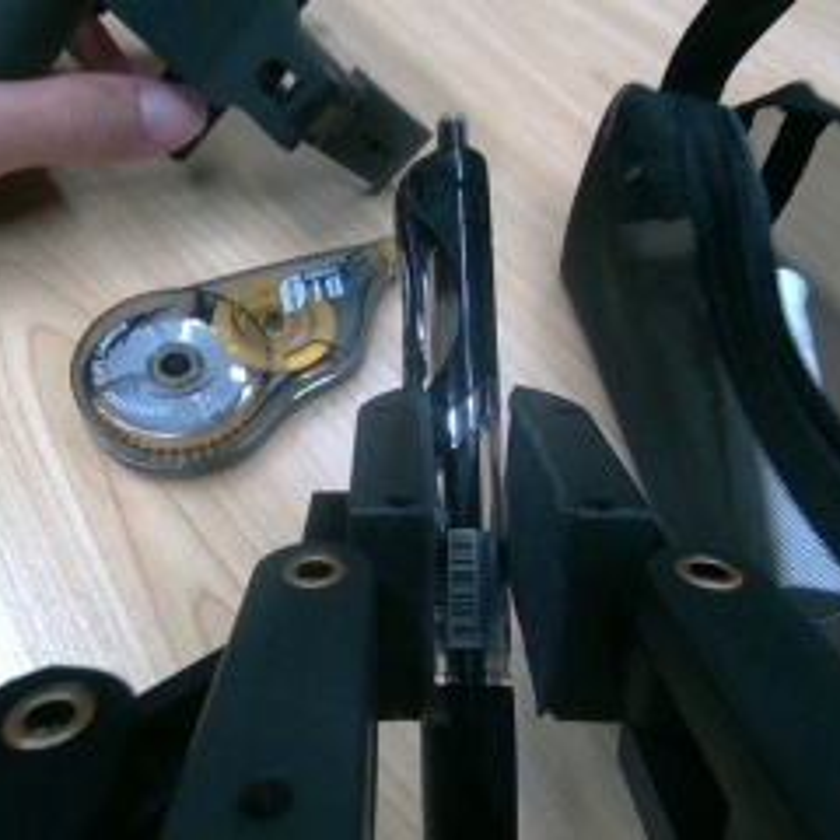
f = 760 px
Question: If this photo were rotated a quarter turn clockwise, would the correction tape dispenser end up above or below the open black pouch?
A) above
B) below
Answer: A) above

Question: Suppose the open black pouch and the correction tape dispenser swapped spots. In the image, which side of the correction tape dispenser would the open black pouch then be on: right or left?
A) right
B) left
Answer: B) left

